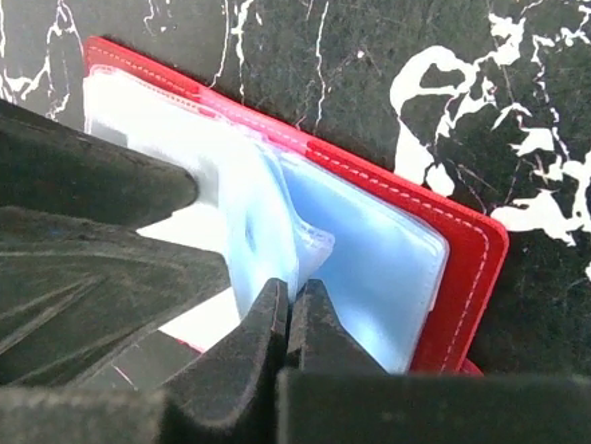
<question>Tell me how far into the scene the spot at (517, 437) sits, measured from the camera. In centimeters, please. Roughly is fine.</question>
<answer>approx. 3 cm</answer>
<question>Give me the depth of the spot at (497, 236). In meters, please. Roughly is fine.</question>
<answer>approx. 0.13 m</answer>
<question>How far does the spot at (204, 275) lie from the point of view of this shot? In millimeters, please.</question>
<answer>approx. 159 mm</answer>
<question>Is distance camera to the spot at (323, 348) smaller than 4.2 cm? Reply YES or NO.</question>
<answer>NO</answer>
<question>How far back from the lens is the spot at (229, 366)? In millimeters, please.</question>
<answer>approx. 87 mm</answer>
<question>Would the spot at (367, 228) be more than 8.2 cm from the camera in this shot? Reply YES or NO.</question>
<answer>YES</answer>
